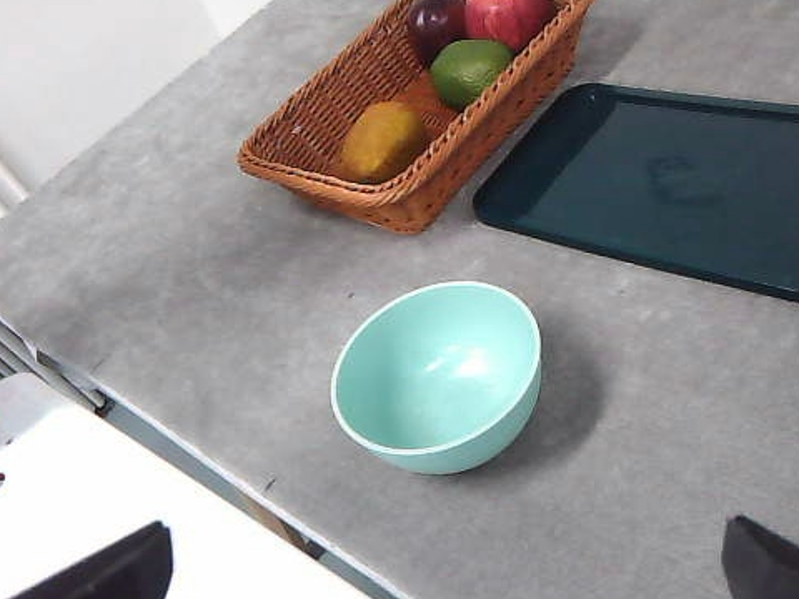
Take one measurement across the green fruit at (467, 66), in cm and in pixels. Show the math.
Physical size ≈ 6.0 cm
Edges: (438, 95), (494, 40)
Size in the image = √((494 - 438)² + (95 - 40)²) = 78 px
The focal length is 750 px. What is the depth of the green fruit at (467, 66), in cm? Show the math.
Depth = focal length × physical size / size in the image = 750 × 6.0 / 78 = 57.7 cm
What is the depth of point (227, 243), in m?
0.642
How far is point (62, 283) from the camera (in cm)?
68.2
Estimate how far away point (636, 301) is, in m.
0.463
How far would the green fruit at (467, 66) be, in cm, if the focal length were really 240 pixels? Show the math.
Depth = focal length × physical size / size in the image = 240 × 6.0 / 78 = 18.5 cm
